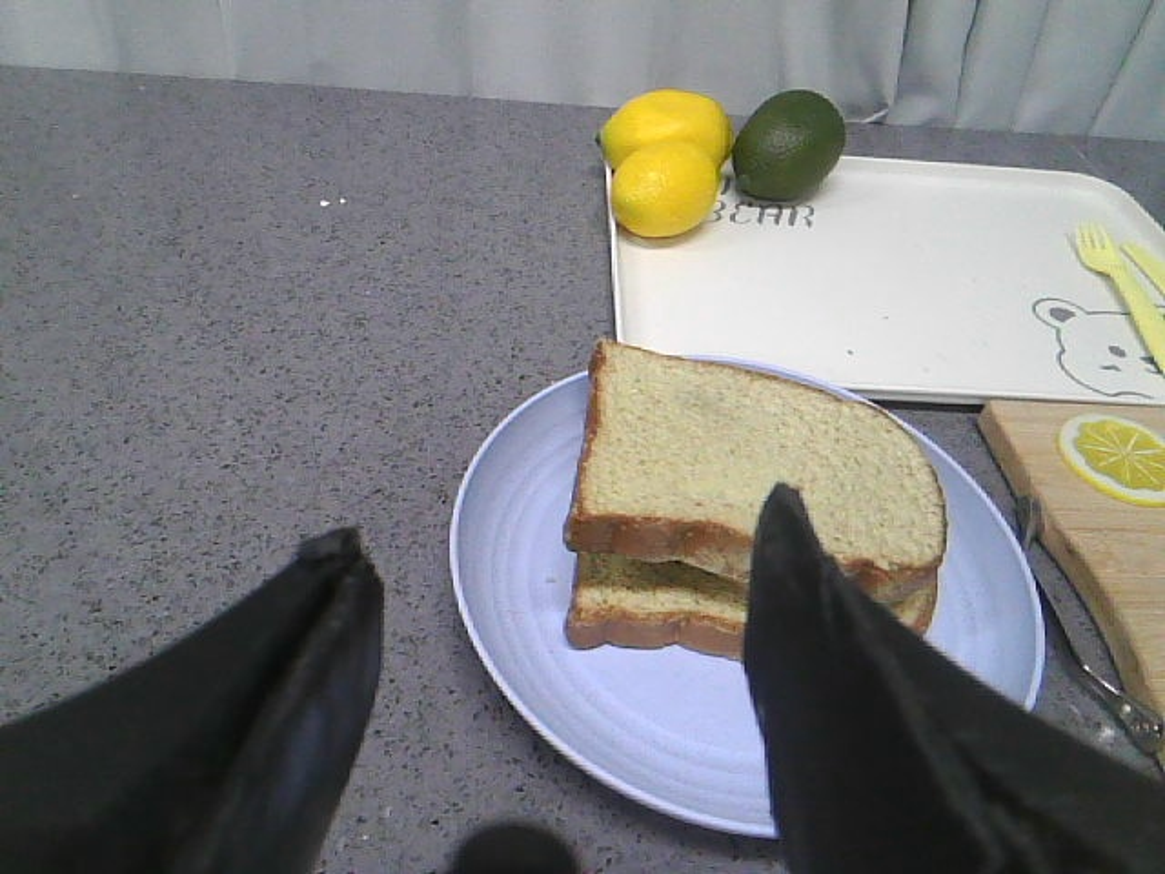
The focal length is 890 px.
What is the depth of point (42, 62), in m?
0.692
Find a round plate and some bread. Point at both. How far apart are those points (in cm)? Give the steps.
Round plate: pixel (658, 723), depth ~ 32.1 cm
Bread: pixel (688, 441), depth ~ 34.8 cm
Offset in the image plane ~ 10.0 cm
Depth offset = 34.8 - 32.1 = 2.7 cm
Straight-line distance = sqrt(offset in the image plane**2 + depth offset**2) = sqrt(10.0**2 + 2.7**2) = 10.4 cm
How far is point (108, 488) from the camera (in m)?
0.378
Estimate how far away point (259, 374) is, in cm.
44.1
